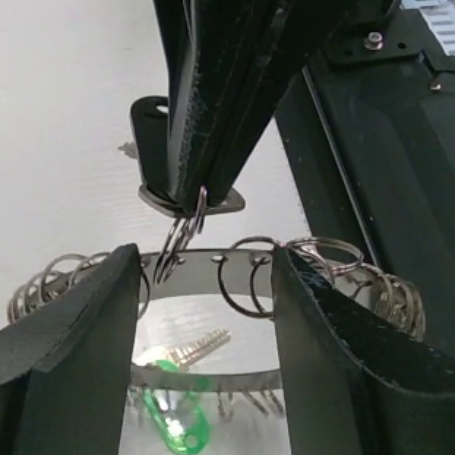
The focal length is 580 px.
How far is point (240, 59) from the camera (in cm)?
10.0
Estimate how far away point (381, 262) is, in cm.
33.0
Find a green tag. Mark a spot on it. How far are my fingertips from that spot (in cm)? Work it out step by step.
Where the fingertips would meet: at (203, 259), depth ≈ 14.9 cm
Green tag: at (179, 417), depth ≈ 28.0 cm
Forward = object depth − fingertip depth = 28.0 − 14.9 = 13.1 cm
Right of the fingertips ≈ -1.3 cm
Down from the fingertips ≈ 9.2 cm
Straight-line distance = √(forward² + right² + down²) = √(13.1² + (-1.3)² + 9.2²) = 16.1 cm
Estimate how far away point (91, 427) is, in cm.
9.6
